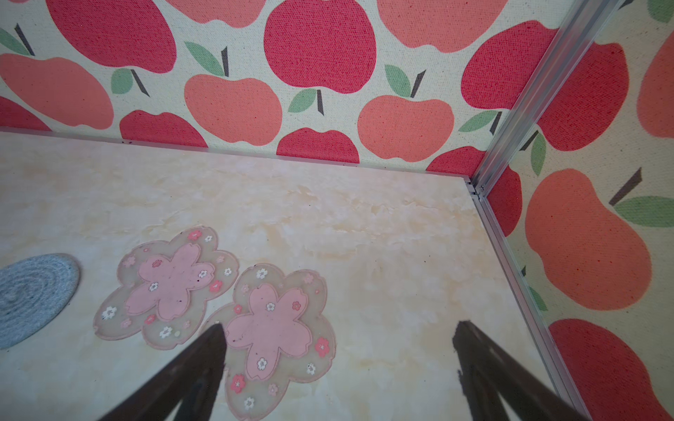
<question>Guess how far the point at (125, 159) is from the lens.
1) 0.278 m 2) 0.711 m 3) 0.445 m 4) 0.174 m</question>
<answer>3</answer>
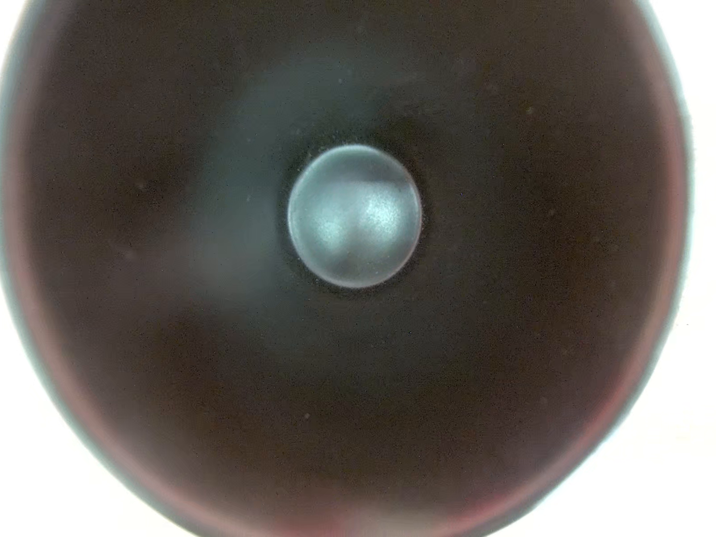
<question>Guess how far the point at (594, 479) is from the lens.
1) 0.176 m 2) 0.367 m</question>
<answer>1</answer>
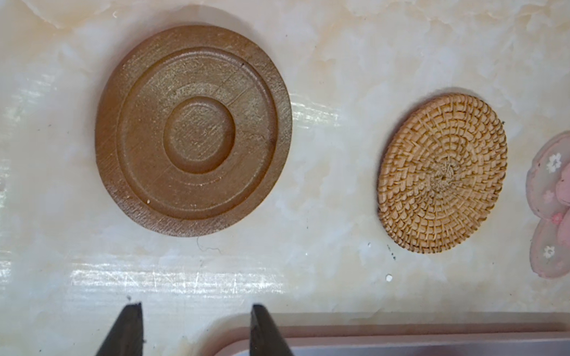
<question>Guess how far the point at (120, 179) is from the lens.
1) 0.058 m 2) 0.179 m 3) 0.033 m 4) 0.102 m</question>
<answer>2</answer>
